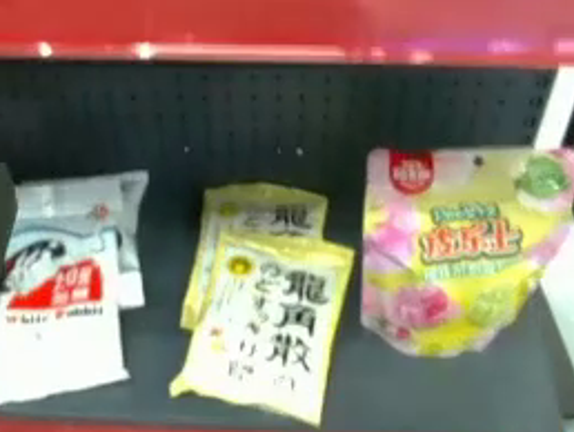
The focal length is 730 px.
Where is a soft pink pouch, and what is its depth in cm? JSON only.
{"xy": [461, 250], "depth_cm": 60.2}
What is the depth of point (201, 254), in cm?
74.6
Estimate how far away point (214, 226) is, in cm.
76.4
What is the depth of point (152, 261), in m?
0.756
